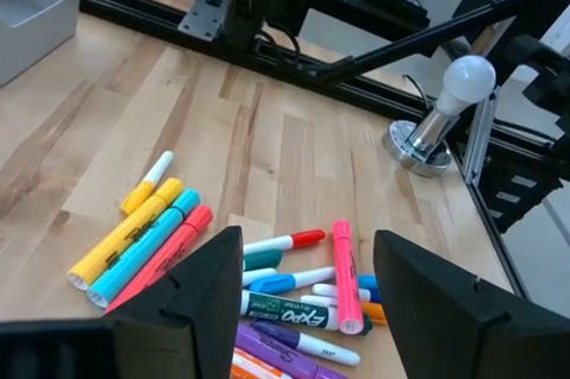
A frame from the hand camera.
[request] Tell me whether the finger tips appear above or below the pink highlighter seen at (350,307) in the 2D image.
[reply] The finger tips appear above the pink highlighter seen at (350,307) in the 2D image.
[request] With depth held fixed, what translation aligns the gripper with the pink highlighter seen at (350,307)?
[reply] Relative to where the gripper currently aims, the pink highlighter seen at (350,307) lies 1.7 inches to the right and 5.3 inches down.
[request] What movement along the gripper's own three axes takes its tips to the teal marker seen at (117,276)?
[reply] To touch the teal marker seen at (117,276), the robot must shift its gripper 4.7 inches to the left, 3.8 inches down and 4.9 inches forward.
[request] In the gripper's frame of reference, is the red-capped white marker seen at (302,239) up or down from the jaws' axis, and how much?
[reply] For the arm to point straight at the red-capped white marker seen at (302,239), its up/down shift in gripper coordinates is 4.6 inches down.
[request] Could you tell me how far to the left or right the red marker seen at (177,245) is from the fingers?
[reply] The lateral move that lines the hand up with the red marker seen at (177,245) is 3.4 inches to the left.
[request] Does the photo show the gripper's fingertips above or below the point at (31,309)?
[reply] The gripper's fingertips appear above the point at (31,309) in the photo.
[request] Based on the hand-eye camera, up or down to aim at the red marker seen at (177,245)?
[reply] Pointing the TCP at the red marker seen at (177,245) means moving it in the image down.
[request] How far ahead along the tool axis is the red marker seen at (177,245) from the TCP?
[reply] The fingertips would draw level with the red marker seen at (177,245) after a forward move of 6.4 inches.
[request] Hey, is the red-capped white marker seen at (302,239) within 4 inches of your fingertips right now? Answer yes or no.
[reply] no
